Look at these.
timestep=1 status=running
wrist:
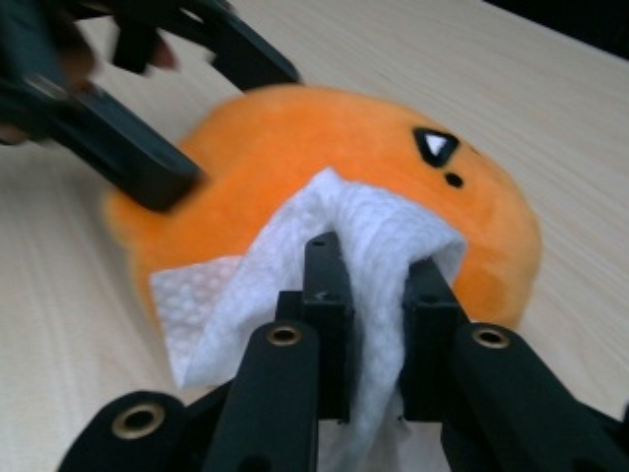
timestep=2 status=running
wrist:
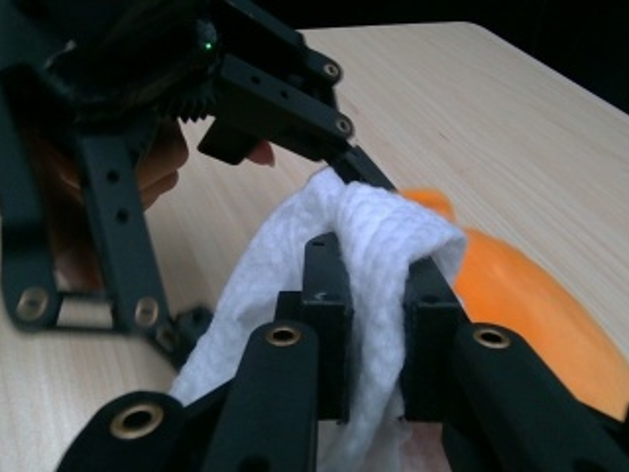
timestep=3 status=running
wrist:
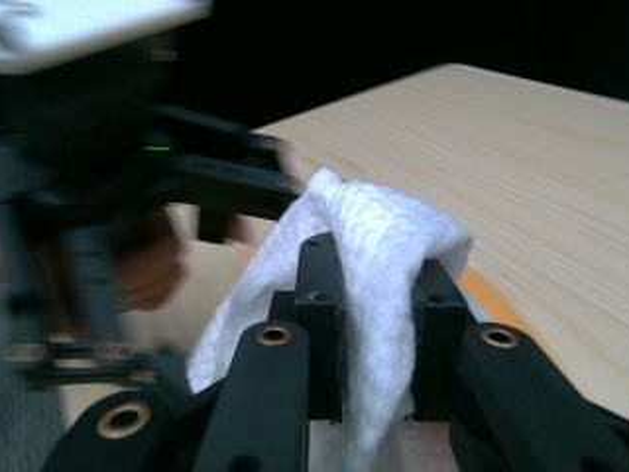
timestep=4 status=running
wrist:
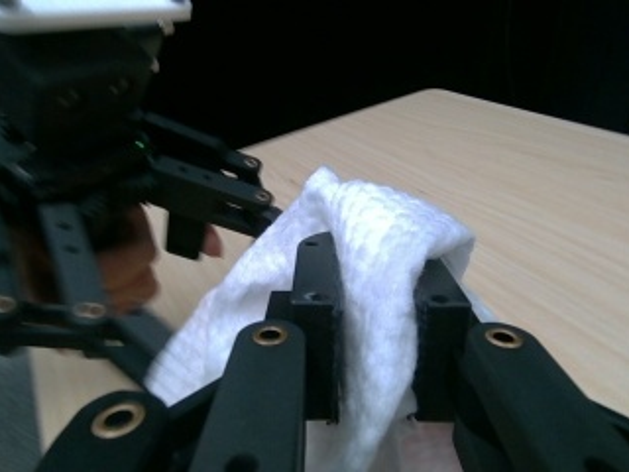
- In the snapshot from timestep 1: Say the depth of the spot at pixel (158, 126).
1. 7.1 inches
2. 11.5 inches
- 2
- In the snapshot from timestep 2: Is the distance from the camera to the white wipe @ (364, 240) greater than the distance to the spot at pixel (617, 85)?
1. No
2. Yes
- 1
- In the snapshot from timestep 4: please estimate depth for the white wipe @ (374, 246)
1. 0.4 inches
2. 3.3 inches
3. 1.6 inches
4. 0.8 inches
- 2
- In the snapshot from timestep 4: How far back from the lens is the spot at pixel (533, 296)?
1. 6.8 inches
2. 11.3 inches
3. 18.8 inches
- 2
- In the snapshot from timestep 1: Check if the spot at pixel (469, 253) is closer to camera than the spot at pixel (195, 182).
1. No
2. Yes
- 2
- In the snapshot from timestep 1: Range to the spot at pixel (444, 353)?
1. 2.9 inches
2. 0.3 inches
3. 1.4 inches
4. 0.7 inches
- 1
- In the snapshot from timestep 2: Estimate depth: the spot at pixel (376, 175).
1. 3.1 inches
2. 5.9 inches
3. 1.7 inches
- 2
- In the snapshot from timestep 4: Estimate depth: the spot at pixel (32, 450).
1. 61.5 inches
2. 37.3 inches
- 2
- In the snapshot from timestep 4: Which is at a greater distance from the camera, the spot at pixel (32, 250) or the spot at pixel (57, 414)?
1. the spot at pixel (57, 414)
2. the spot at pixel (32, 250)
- 1
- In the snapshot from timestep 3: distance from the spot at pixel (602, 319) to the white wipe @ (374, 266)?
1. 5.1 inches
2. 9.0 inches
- 2
